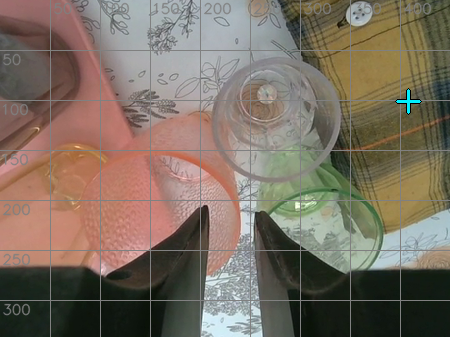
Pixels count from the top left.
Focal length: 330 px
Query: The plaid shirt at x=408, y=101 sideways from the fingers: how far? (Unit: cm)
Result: 10.0 centimeters to the right
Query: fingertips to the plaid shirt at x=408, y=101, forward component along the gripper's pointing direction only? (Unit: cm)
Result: approximately 7.0 centimeters
